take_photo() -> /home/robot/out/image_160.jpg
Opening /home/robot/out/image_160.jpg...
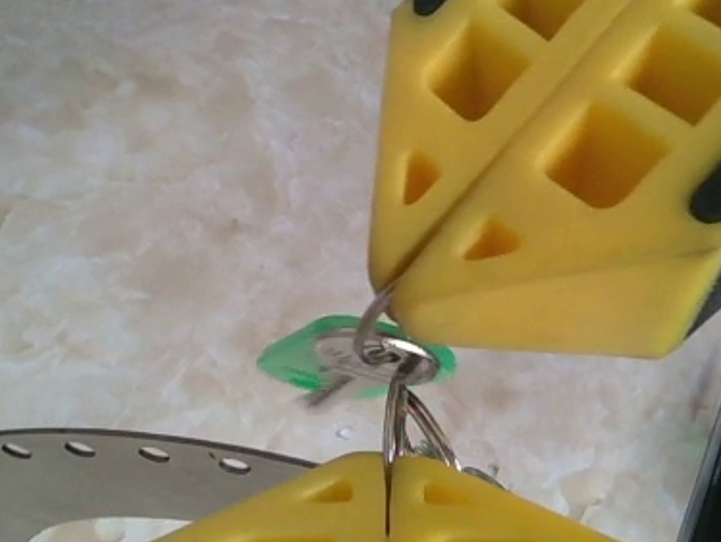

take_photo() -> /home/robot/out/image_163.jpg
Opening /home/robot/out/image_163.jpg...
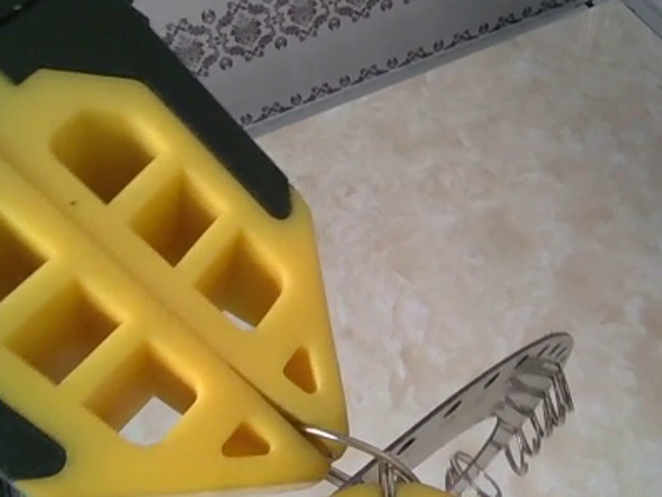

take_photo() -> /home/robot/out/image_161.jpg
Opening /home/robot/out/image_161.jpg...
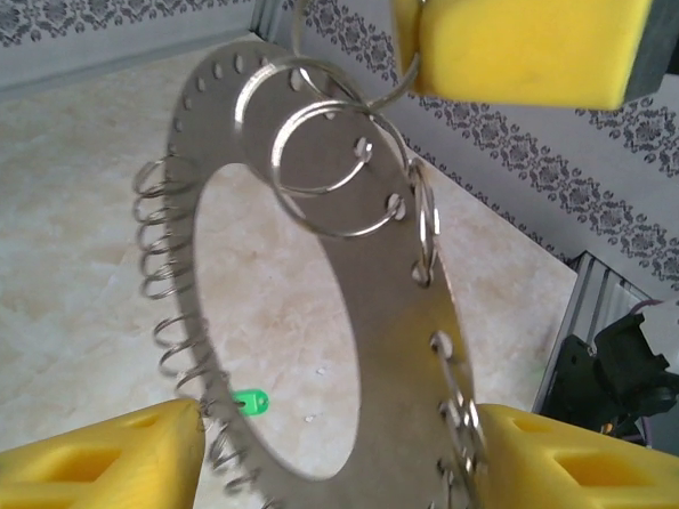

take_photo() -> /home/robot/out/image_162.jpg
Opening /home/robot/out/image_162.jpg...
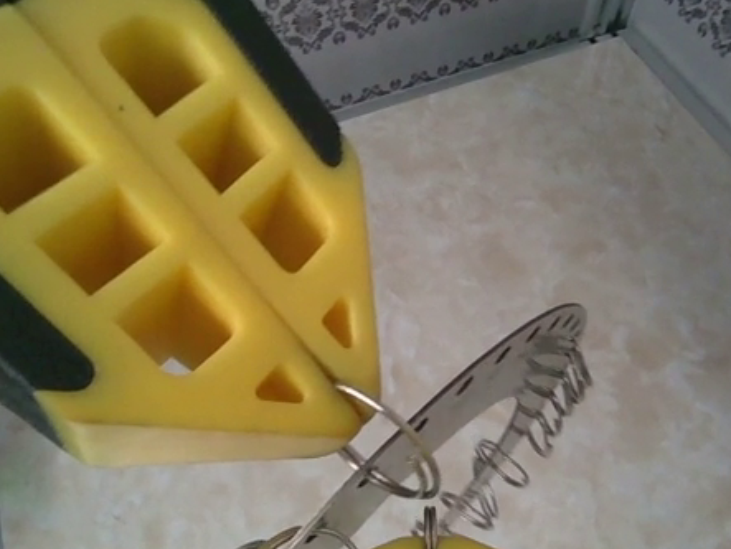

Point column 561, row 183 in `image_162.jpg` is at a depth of 618 mm.
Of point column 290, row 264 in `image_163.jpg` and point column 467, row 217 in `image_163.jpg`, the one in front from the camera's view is point column 290, row 264 in `image_163.jpg`.
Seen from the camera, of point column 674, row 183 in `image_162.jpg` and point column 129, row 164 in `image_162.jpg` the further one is point column 674, row 183 in `image_162.jpg`.
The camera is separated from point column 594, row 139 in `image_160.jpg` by 86 mm.
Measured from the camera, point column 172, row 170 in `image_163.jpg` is 87 mm away.
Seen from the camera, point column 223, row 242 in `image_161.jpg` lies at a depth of 511 mm.
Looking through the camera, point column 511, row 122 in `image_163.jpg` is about 636 mm away.
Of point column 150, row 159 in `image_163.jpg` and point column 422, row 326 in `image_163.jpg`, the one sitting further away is point column 422, row 326 in `image_163.jpg`.
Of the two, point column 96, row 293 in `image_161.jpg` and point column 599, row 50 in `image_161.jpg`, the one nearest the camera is point column 599, row 50 in `image_161.jpg`.
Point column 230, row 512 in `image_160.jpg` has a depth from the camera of 79 mm.
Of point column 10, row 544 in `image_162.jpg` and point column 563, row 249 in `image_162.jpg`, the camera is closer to point column 10, row 544 in `image_162.jpg`.
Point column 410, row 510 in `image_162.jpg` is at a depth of 456 mm.
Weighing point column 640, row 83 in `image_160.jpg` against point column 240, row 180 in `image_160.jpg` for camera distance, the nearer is point column 640, row 83 in `image_160.jpg`.
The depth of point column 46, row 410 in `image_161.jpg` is 348 mm.
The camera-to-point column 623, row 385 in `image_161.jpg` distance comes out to 448 mm.
